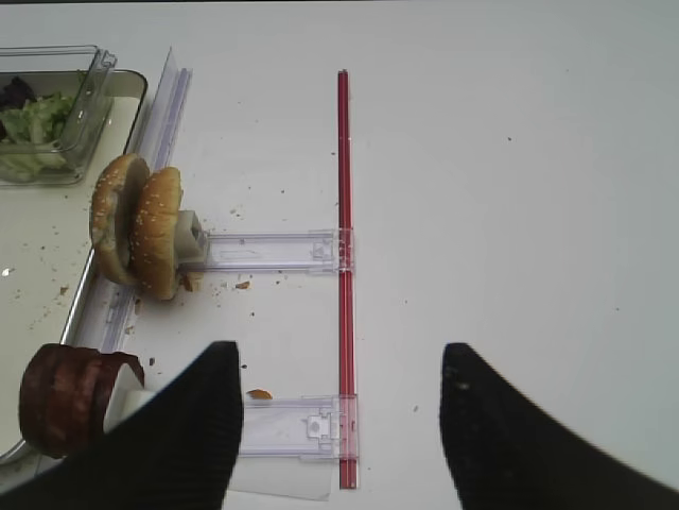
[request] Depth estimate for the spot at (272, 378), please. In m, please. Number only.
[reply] 0.342
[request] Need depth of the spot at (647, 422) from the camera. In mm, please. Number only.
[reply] 315
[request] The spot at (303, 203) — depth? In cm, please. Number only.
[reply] 41.7
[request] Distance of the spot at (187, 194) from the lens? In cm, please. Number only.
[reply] 42.8
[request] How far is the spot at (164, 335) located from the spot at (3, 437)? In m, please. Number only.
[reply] 0.110
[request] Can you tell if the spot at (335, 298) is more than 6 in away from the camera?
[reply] yes
